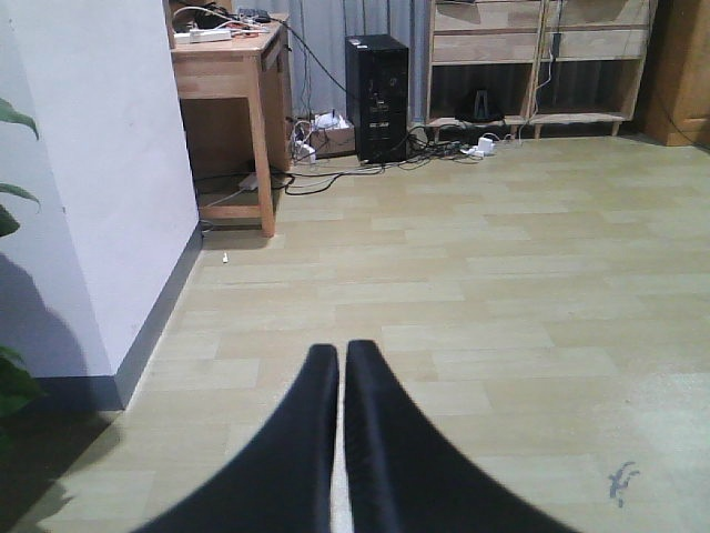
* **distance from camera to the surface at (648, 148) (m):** 3.10
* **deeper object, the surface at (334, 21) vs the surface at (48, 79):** surface at (334, 21)
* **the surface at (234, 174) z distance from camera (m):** 2.95
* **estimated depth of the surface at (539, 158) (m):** 3.01
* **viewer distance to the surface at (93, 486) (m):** 1.02
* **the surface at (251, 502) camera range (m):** 0.06
